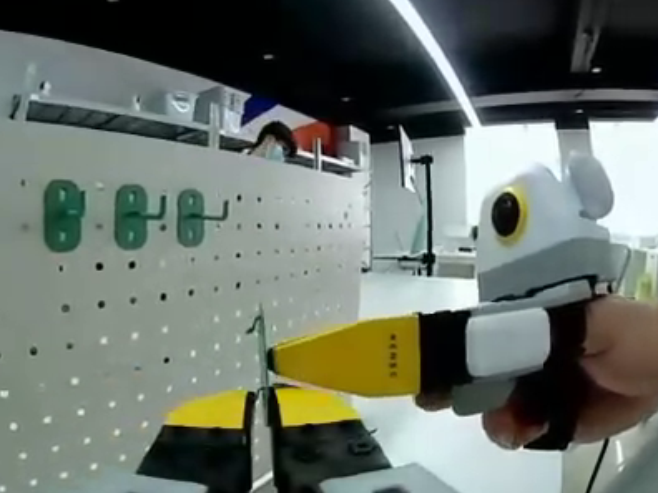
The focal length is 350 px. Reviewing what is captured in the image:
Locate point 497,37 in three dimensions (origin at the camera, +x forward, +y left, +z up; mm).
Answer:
(2981, -1946, 2137)

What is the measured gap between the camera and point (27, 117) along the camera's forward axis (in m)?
1.53

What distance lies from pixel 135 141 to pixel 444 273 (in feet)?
11.81

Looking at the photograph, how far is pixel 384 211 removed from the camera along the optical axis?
17.204 feet

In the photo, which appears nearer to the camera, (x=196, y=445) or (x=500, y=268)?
(x=196, y=445)

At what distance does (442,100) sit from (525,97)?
1.36 meters

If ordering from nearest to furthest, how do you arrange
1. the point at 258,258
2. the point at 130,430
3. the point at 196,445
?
the point at 196,445
the point at 130,430
the point at 258,258

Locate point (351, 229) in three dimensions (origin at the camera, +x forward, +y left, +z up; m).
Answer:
(0.481, -0.031, 0.022)

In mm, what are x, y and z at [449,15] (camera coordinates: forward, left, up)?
(2683, -1269, 2111)

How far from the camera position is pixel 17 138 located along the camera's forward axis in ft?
0.44

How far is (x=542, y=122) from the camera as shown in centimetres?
482.2

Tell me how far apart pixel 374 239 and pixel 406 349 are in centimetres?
515.9

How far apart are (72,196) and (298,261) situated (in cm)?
24.4

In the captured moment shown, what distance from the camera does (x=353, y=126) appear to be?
493.3 cm

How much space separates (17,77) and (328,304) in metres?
2.74

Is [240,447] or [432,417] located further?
[432,417]

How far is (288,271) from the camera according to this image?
0.36m

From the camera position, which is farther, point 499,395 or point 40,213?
point 40,213

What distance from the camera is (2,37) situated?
135.1 cm

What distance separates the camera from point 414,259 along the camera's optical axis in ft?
7.10

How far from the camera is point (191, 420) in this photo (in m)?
0.08

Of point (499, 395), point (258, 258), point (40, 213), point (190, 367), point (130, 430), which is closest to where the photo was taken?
point (499, 395)

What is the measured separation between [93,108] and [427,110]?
4.45 metres
